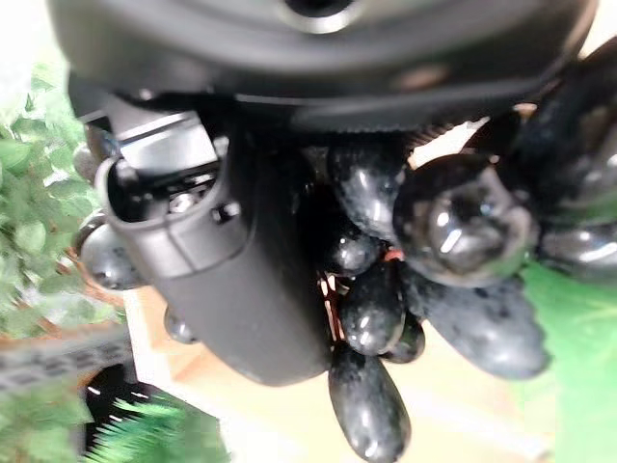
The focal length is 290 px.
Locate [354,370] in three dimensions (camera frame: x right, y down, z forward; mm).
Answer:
(15, 40, 90)

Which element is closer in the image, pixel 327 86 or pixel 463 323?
pixel 327 86

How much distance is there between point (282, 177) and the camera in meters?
0.078

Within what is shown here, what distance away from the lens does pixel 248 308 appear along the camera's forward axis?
68mm

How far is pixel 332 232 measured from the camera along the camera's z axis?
82 mm

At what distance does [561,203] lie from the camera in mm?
56

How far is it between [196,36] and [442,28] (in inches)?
1.36

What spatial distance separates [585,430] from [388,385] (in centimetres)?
13.0

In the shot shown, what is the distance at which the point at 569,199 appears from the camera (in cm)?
5.4

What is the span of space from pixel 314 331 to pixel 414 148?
0.184ft

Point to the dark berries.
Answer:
(463, 217)

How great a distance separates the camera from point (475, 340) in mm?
69

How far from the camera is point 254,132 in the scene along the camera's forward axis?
64mm

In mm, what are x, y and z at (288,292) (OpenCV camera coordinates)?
(-5, 13, 72)

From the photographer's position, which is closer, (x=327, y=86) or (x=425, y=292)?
(x=327, y=86)

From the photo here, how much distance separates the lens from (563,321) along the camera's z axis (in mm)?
120

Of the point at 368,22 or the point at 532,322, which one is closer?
the point at 368,22

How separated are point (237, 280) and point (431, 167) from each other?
0.048 meters
